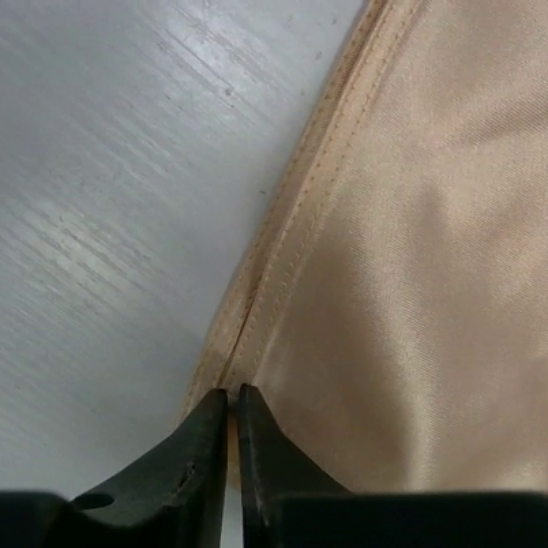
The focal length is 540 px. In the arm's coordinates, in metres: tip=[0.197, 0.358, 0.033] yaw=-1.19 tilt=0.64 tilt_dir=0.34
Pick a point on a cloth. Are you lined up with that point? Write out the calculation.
Cloth: at (454, 310)
Spot straight below the gripper: (233, 393)
Gap right in the picture ≈ 0.061 m
Gap up in the picture ≈ 0.024 m
Picture right, in the arm's axes = (cos(yaw), sin(yaw)) = (cos(-1.19), sin(-1.19)) = (0.372, -0.928)
Picture up, in the arm's axes = (-sin(yaw), cos(yaw)) = (0.928, 0.372)
Move = gap right · picture right + gap up · picture up = 0.061 · (0.372, -0.928) + 0.024 · (0.928, 0.372) = (0.045, -0.048) m
Target = tip + move = (0.197, 0.358) + (0.045, -0.048) = (0.242, 0.310) m
Length of the move = √(0.045² + (-0.048)²) = 0.066 m
Lined up (within 0.02 m)? 0.066 ≥ 0.02, so no
